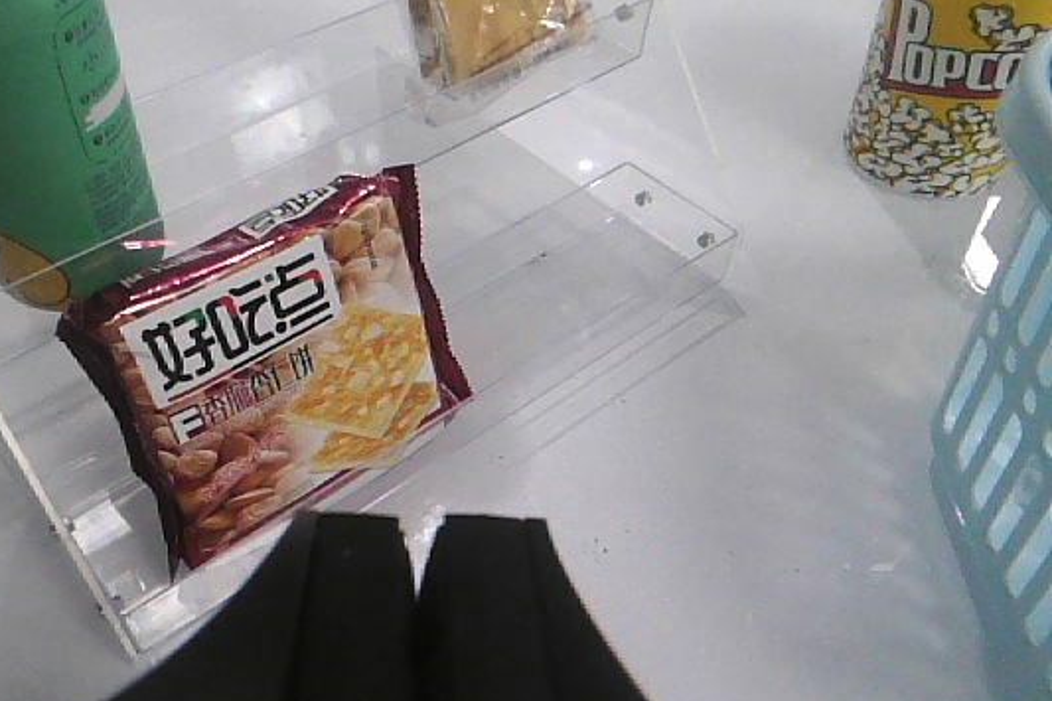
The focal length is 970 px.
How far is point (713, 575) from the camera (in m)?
0.40
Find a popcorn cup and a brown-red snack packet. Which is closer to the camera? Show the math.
Popcorn cup: pixel (944, 74), depth ≈ 49.9 cm
Brown-red snack packet: pixel (273, 380), depth ≈ 36.4 cm
Compare the depths: 36.4 < 49.9
Closer: brown-red snack packet
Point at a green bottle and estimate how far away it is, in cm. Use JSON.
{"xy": [16, 95], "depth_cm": 29.7}
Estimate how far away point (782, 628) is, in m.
0.38
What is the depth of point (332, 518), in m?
0.11
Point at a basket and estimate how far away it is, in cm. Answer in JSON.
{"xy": [1003, 470], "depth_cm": 36.3}
